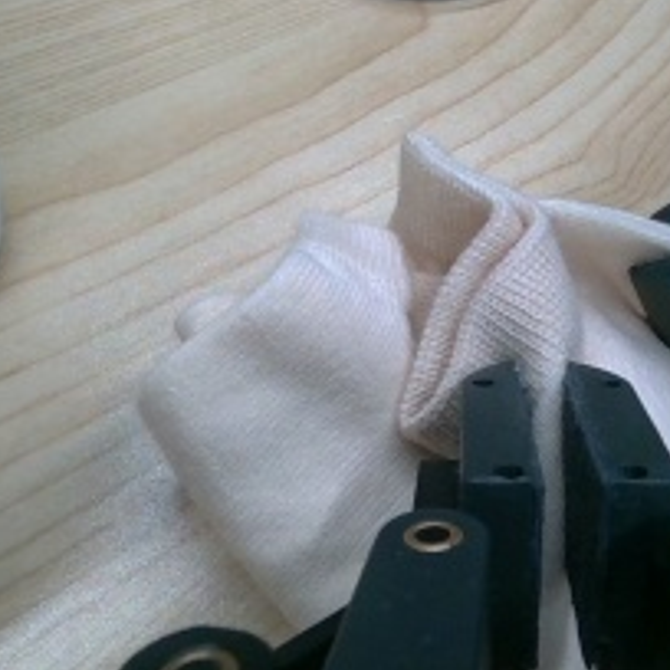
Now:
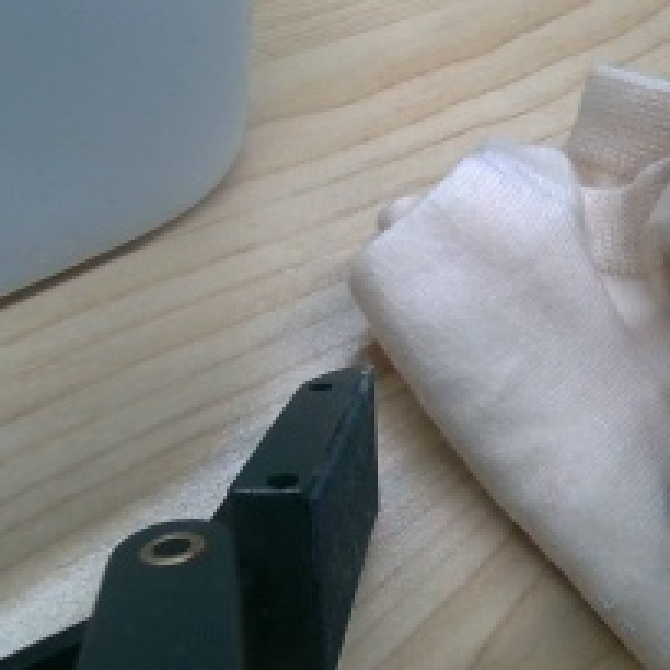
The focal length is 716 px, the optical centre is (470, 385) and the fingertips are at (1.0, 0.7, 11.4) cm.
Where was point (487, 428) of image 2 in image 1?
[309, 569]
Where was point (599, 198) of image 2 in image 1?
[427, 285]
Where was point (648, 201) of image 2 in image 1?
[456, 318]
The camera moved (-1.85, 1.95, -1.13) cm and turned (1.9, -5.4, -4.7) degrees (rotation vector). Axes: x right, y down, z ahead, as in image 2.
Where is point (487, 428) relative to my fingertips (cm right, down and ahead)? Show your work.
In image 1: (309, 569)
Lens distortion: small
Corrected for the turn = (309, 569) rotated by (-1.9, 5.4, 4.7) degrees = (362, 580)
Parallax in y = 580 - 428 = 152 px
Pixels from centre = 580 - 385 = 195 px
Depth = (focal length * move down - pixels from centre * move ahead) / parallax = (716 * 1.95 - 195 * (-1.13)) / 152 = (1396.2 - (-220.35)) / 152 = 1616.55 / 152 = 10.6 cm
Right of the camera = (x - centre x) * depth / focal length = (487 - 470) * 10.6 / 716 = 0.3 cm
Down from the camera = (y - centre y) * depth / focal length = (428 - 385) * 10.6 / 716 = 0.6 cm
Offset = (right, down, depth) - fingertips = (0.3, 0.6, 10.6) - (1.0, 0.7, 11.4) = (-0.7, -0.1, -0.8) cm
Would closing now pinch that exact spot? yes
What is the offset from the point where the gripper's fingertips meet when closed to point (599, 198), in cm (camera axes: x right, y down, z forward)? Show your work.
In image 1: (427, 285)
Lens distortion: small
Corrected for the turn = (427, 285) rotated by (-1.9, 5.4, 4.7) degrees = (502, 309)
Parallax in y = 309 - 198 = 111 px
Pixels from centre = 309 - 385 = -76 px
Depth = (focal length * move down - pixels from centre * move ahead) / parallax = (716 * 1.95 - (-76) * (-1.13)) / 111 = (1396.2 - 85.88) / 111 = 1310.32 / 111 = 11.8 cm
Right of the camera = (x - centre x) * depth / focal length = (599 - 470) * 11.8 / 716 = 2.1 cm
Down from the camera = (y - centre y) * depth / focal length = (198 - 385) * 11.8 / 716 = -3.1 cm
Offset = (right, down, depth) - fingertips = (2.1, -3.1, 11.8) - (1.0, 0.7, 11.4) = (1.1, -3.8, 0.4) cm
Would closing now pinch that exact spot? no
